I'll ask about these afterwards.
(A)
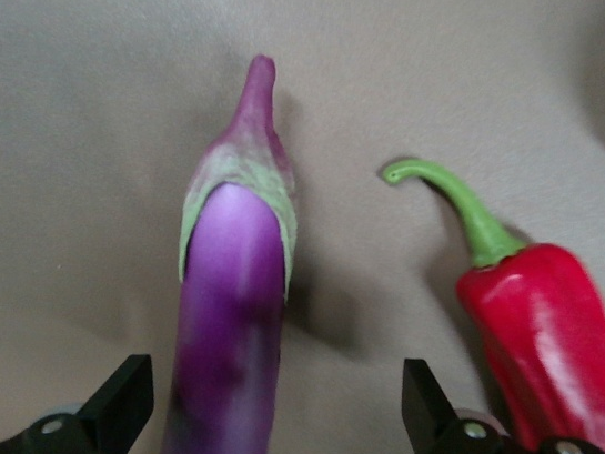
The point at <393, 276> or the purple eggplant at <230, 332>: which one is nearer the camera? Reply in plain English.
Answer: For the point at <393, 276> versus the purple eggplant at <230, 332>, closer to the camera is the purple eggplant at <230, 332>.
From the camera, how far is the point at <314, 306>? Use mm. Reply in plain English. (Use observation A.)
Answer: The range from the camera to the point at <314, 306> is 164 millimeters.
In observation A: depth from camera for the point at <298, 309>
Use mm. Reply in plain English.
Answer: The point at <298, 309> has a depth from the camera of 164 millimeters.
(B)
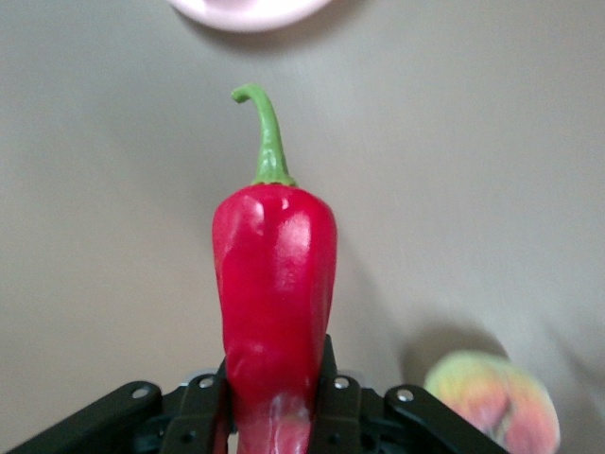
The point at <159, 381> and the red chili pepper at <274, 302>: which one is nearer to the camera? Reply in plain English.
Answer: Between the point at <159, 381> and the red chili pepper at <274, 302>, the one that comes first in depth is the red chili pepper at <274, 302>.
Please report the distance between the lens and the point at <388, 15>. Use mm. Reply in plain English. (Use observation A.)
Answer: The picture puts the point at <388, 15> at a depth of 146 millimeters.
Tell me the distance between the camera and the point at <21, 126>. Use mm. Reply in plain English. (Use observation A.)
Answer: Along the camera's viewing axis, the point at <21, 126> is 157 millimeters out.
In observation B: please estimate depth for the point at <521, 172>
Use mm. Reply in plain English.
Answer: Relative to the camera, the point at <521, 172> sits at a depth of 263 millimeters.
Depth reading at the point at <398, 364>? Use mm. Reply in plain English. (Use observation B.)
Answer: The point at <398, 364> is at a depth of 283 millimeters.
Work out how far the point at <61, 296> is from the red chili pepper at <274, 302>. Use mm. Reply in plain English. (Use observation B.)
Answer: The red chili pepper at <274, 302> lies at a distance from the point at <61, 296> of about 309 millimeters.
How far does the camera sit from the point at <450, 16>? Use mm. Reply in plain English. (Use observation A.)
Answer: By my estimate, the point at <450, 16> is 145 millimeters from the camera.
